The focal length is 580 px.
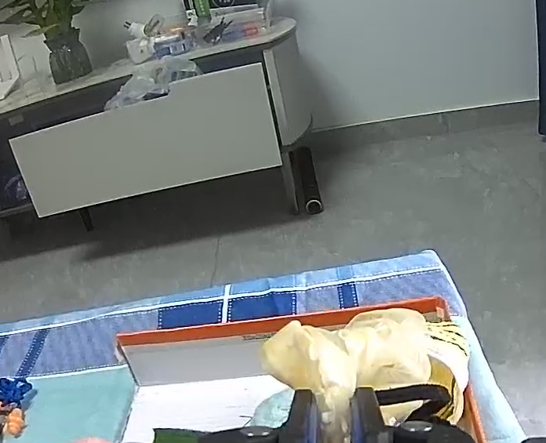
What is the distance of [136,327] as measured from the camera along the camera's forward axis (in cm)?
47.5

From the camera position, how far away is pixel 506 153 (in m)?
1.49

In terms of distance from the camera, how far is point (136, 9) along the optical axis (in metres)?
1.47

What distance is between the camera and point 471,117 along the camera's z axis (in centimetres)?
164.6

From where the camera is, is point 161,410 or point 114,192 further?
point 114,192

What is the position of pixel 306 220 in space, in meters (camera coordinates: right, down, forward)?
(0.078, -0.002, 1.370)

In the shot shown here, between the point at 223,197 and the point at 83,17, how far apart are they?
24.94 inches

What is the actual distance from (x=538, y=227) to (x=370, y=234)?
37.1 centimetres

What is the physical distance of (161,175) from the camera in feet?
4.09

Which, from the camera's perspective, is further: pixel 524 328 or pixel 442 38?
pixel 442 38

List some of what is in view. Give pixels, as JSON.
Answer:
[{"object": "crumpled cream rubber glove", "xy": [350, 352]}]

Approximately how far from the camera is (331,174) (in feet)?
5.10

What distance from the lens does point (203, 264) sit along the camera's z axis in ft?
4.22

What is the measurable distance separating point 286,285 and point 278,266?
2.453ft

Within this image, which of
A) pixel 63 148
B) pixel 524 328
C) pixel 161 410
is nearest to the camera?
pixel 161 410

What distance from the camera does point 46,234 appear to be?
1578mm

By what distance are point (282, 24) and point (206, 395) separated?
1159mm

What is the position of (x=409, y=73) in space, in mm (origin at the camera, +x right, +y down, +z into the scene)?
(381, -428, 1594)
